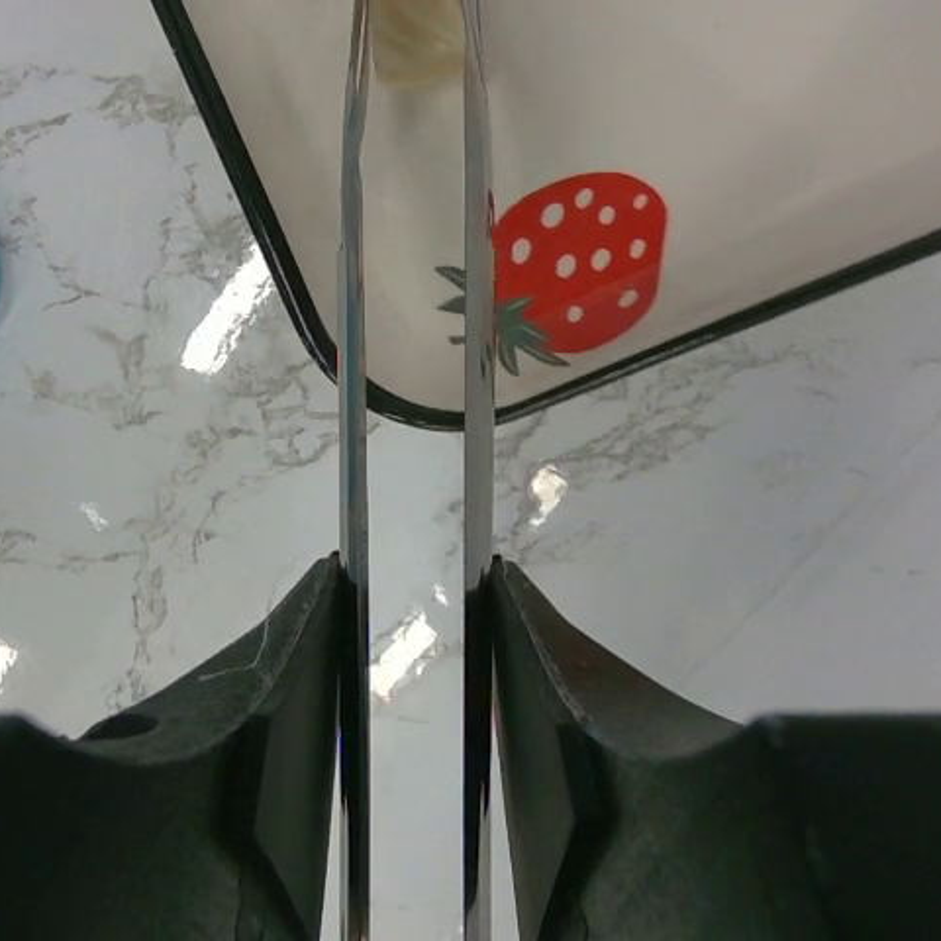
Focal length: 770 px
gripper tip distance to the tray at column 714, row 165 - 13.6 cm
